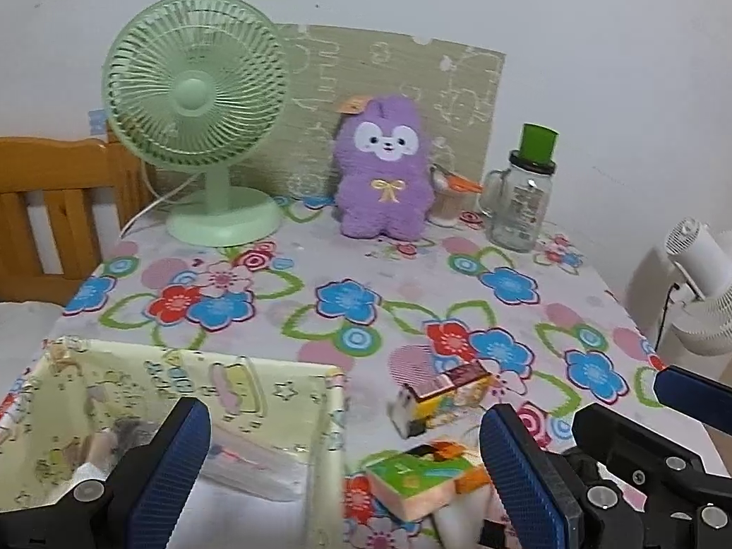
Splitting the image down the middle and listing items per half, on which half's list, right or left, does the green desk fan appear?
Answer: left
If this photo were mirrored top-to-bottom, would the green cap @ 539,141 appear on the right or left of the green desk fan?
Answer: right
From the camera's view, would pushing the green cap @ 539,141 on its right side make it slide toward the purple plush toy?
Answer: yes
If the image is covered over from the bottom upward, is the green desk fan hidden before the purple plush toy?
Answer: no
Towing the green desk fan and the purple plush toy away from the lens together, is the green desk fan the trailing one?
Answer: yes
